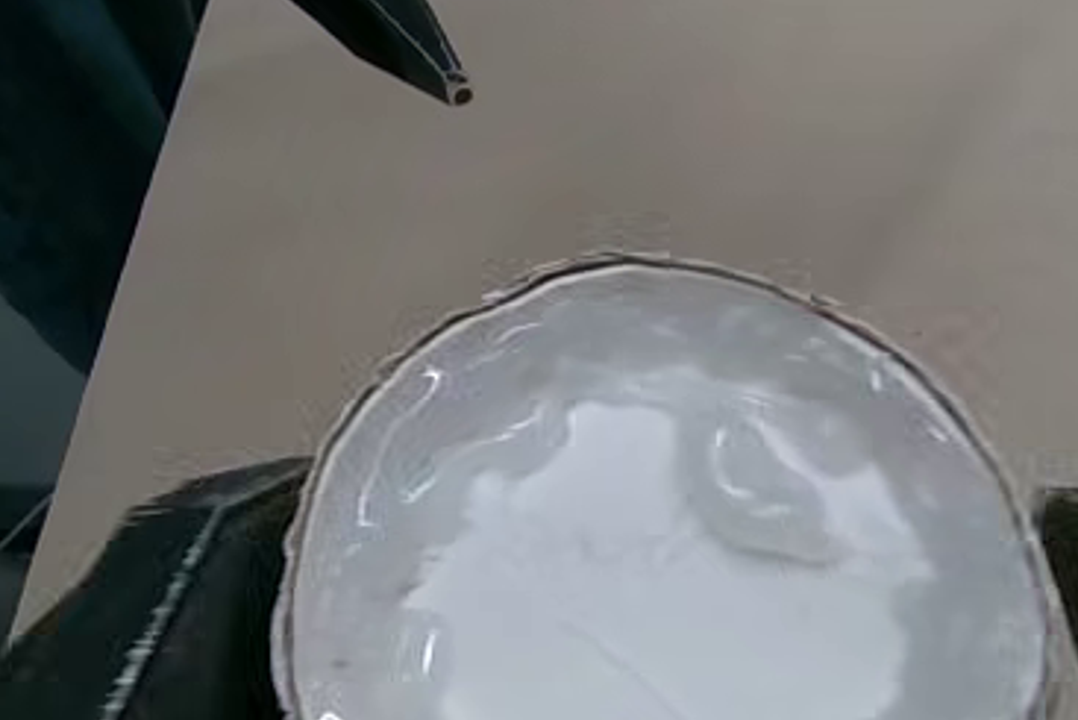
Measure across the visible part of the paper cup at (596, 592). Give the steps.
Actual size ≈ 5.7 cm
Opposite edges: (295, 525), (1049, 693)
Size in pixels = √((1049 - 295)² + (693 - 525)²) = 772 px
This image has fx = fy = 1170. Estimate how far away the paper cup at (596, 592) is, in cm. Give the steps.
Depth = focal length × actual size / size in pixels = 1170 × 5.7 / 772 = 8.6 cm
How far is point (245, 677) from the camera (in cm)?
7.8
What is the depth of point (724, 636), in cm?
8.8
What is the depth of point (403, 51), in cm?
14.0
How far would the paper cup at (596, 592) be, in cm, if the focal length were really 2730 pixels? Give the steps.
Depth = focal length × actual size / size in pixels = 2730 × 5.7 / 772 = 20.2 cm
